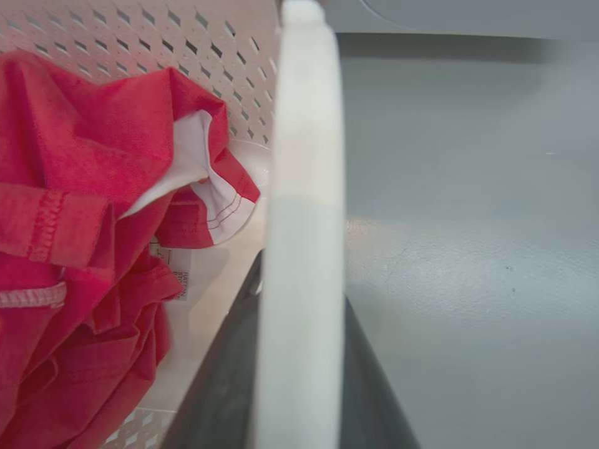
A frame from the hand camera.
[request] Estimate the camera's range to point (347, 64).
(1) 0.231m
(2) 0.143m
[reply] (1)
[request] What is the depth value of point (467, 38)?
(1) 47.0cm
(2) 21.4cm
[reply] (2)
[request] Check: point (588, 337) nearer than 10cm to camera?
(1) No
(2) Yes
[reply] (1)
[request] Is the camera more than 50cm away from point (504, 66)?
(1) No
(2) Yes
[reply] (1)
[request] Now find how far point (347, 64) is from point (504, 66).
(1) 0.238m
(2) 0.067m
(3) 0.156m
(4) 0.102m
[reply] (4)
